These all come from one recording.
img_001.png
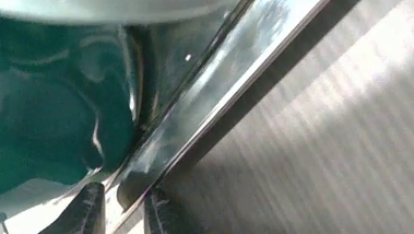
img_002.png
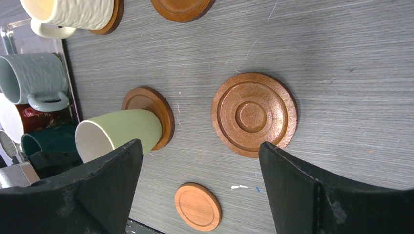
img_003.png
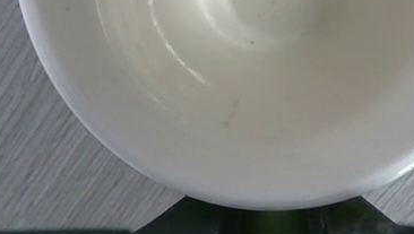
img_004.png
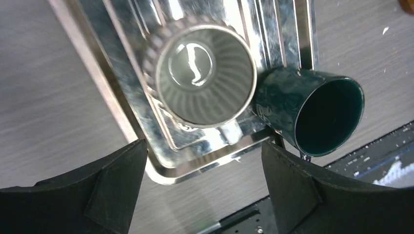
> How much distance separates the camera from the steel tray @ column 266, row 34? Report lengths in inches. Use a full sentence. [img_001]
From where the picture was taken, the steel tray @ column 266, row 34 is about 4.0 inches away.
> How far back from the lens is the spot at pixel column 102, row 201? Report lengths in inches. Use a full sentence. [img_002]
Looking through the camera, the spot at pixel column 102, row 201 is about 3.6 inches away.
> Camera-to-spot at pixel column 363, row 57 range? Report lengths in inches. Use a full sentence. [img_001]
The distance from the camera to the spot at pixel column 363, row 57 is 3.6 inches.
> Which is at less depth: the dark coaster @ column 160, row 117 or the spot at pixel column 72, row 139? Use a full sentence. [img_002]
Measured from the camera, the closer of the dark coaster @ column 160, row 117 and the spot at pixel column 72, row 139 is the dark coaster @ column 160, row 117.
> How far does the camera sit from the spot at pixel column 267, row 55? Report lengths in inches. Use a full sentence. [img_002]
The scene depth at the spot at pixel column 267, row 55 is 9.6 inches.
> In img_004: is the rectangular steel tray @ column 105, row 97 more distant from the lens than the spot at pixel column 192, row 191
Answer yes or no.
No.
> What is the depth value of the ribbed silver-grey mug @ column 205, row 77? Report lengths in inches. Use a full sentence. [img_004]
The distance from the camera to the ribbed silver-grey mug @ column 205, row 77 is 9.8 inches.
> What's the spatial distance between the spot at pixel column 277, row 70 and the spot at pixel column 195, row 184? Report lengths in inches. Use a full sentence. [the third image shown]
The 3D distance between the spot at pixel column 277, row 70 and the spot at pixel column 195, row 184 comes to 1.3 inches.
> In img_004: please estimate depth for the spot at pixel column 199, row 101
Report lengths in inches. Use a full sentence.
The scene depth at the spot at pixel column 199, row 101 is 9.2 inches.
